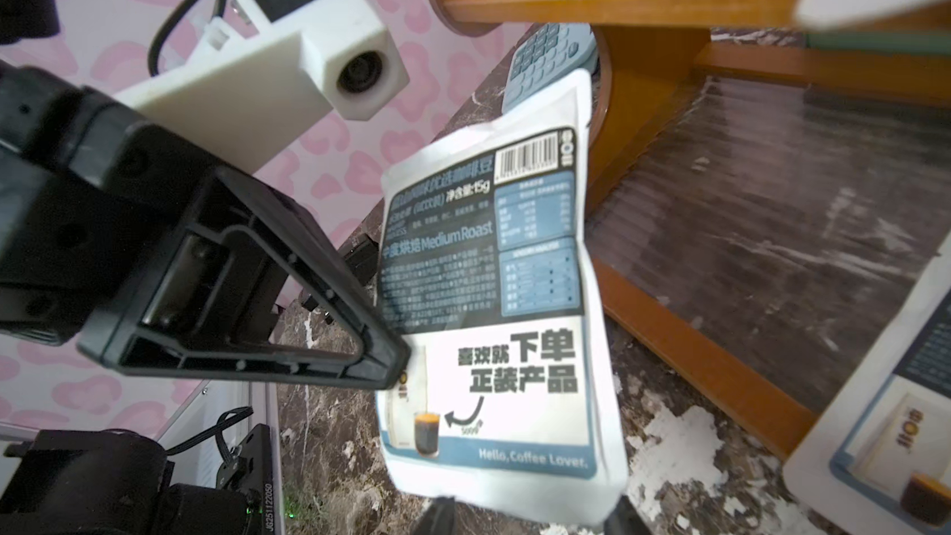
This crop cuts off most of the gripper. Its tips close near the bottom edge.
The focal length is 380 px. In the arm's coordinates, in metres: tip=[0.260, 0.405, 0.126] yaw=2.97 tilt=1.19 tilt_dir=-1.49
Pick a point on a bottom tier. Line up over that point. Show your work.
Bottom tier: at (780, 232)
Going straight down, the gripper lands at: (555, 527)
Error right in the picture ≈ 0.097 m
Error up in the picture ≈ 0.139 m
Picture right, in the arm's axes = (cos(yaw), sin(yaw)) = (cos(2.97), sin(2.97)) = (-0.985, 0.171)
Picture up, in the arm's axes = (-sin(yaw), cos(yaw)) = (-0.171, -0.985)
Move = error right × picture right + error up × picture up = 0.097 × (-0.985, 0.171) + 0.139 × (-0.171, -0.985) = (-0.119, -0.120) m
Target = tip + move = (0.260, 0.405) + (-0.119, -0.120) = (0.141, 0.285) m
Length of the move = √((-0.119)² + (-0.120)²) = 0.169 m
Lined up already (within 0.02 m)? 0.169 ≥ 0.02, so no
